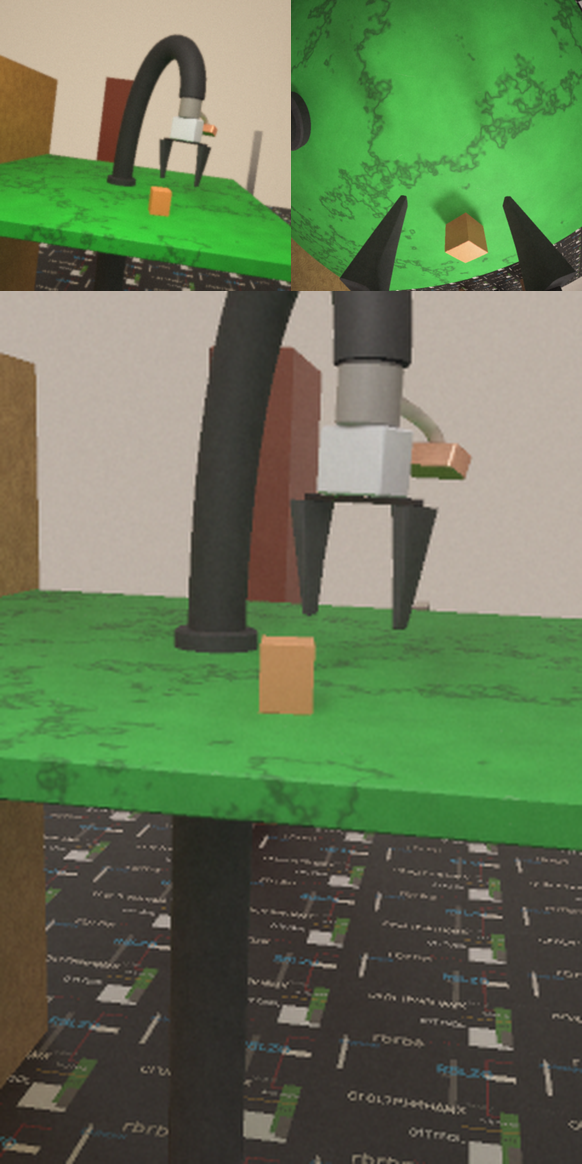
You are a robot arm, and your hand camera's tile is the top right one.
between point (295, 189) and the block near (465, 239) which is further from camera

Point (295, 189)

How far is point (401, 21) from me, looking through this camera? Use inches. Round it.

6 in

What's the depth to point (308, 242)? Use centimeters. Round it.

34 cm

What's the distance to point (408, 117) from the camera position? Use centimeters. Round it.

19 cm

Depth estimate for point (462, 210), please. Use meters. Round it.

0.23 m

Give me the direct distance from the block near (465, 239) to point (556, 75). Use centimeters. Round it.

23 cm

